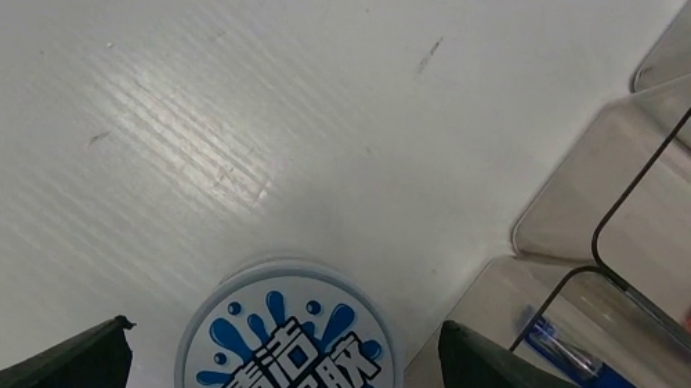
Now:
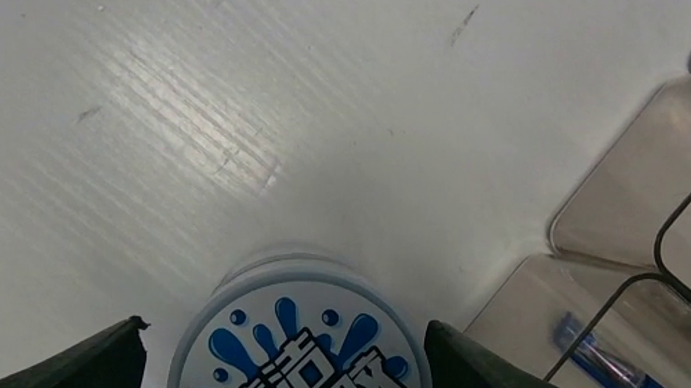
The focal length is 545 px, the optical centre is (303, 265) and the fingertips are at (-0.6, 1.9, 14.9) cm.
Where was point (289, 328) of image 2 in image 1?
[279, 317]
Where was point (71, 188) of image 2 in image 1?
[83, 204]
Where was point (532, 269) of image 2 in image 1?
[497, 269]
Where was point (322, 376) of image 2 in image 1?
[308, 358]
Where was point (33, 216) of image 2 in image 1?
[49, 229]
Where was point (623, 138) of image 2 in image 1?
[575, 151]
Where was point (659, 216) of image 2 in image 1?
[600, 216]
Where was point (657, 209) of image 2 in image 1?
[601, 211]
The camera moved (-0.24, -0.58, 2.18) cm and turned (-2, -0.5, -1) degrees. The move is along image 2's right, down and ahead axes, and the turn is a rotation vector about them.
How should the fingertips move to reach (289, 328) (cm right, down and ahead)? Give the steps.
Same point in image 1: (279, 317)
Lens distortion: small
With the camera's turn undone = (279, 317) rotated by (2, 0.5, 1) degrees = (283, 297)
Disparity in y = 297 - 328 = -31 px
Pixels from centre = 297 - 265 = 32 px
Depth = (focal length × move down - pixels from centre × move ahead) / disparity = (545 × (-0.58) - 32 × 2.18) / (-31) = (-316.1 - 69.76) / (-31) = -385.86 / (-31) = 12.4 cm
Right of the camera = (x - centre x) × depth / focal length = (289 - 303) × 12.4 / 545 = -0.3 cm
Down from the camera = (y - centre y) × depth / focal length = (328 - 265) × 12.4 / 545 = 1.4 cm
Offset = (right, down, depth) - fingertips = (-0.3, 1.4, 12.4) - (-0.6, 1.9, 14.9) = (0.3, -0.5, -2.5) cm
If I closed now, would that point be between the fingertips? no
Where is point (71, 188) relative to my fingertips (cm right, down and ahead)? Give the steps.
Same point in image 1: (83, 204)
Lens distortion: small
With the camera's turn undone = (83, 204) rotated by (2, 0.5, 1) degrees = (89, 181)
Disparity in x = 89 - 71 = 18 px
Pixels from centre = 89 - 303 = -214 px
Depth = (focal length × move right - pixels from centre × move ahead) / disparity = (545 × (-0.24) - (-214) × 2.18) / 18 = (-130.8 - (-466.52)) / 18 = 335.72 / 18 = 18.7 cm
Right of the camera ≈ -8.1 cm
Down from the camera ≈ -2.7 cm
Offset = (right, down, depth) - fingertips = (-8.1, -2.7, 18.7) - (-0.6, 1.9, 14.9) = (-7.5, -4.6, 3.8) cm
If I closed now, would that point be between the fingertips? no
